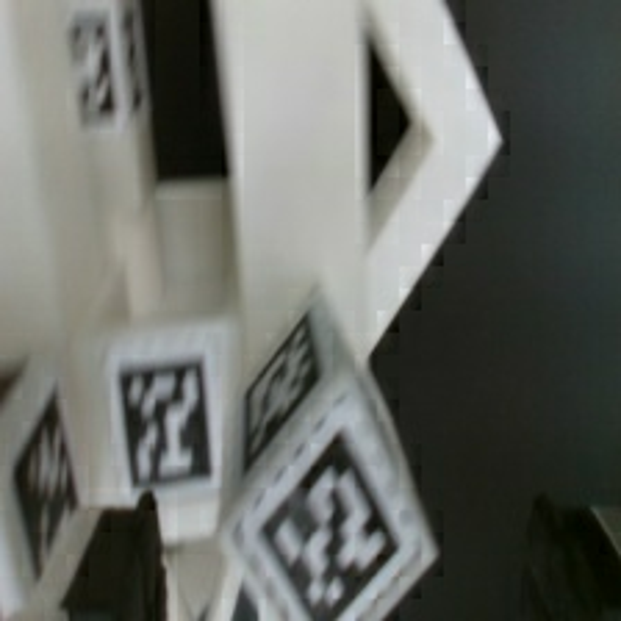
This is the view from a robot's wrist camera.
Operator: Need the farther of point (x=439, y=54) and point (x=275, y=51) from the camera.
A: point (x=275, y=51)
B: point (x=439, y=54)
Robot: B
Operator: If I'm looking through this camera, how far away is point (x=156, y=356)?
A: 5 centimeters
B: 10 centimeters
Robot: B
Operator: When you look at this photo, can you tell me which of the two, point (x=458, y=522) or point (x=403, y=566), is positioned farther away from the camera that took it?
A: point (x=458, y=522)
B: point (x=403, y=566)
Robot: A
Operator: Point (x=392, y=530) or point (x=217, y=453): which one is farther away from the camera?
A: point (x=217, y=453)
B: point (x=392, y=530)
Robot: A
Operator: In the actual world, point (x=439, y=54) is how far from point (x=392, y=530)?
A: 12 centimeters
B: 3 centimeters
C: 6 centimeters
Robot: A
